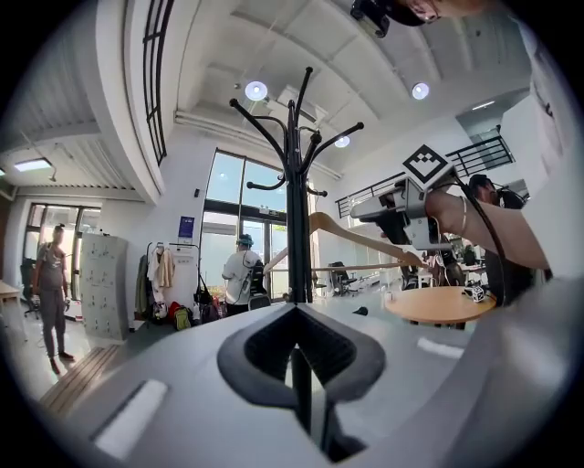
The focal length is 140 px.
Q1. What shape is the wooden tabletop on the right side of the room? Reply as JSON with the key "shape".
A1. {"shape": "round"}

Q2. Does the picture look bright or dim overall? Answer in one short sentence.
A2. The picture looks bright overall, with daylight coming through the windows and ceiling lights on.

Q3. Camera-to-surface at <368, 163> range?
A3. 4.51 m.

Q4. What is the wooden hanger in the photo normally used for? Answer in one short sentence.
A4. It is normally used for hanging up clothes such as shirts or coats.

